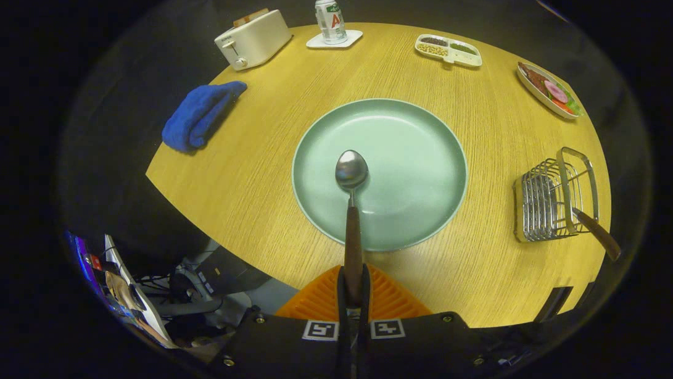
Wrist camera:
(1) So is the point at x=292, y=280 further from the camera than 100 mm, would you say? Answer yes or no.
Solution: Yes
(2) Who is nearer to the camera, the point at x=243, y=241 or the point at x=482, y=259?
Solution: The point at x=482, y=259
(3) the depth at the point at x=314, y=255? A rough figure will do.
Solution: Around 217 mm
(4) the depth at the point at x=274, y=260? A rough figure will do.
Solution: Around 224 mm
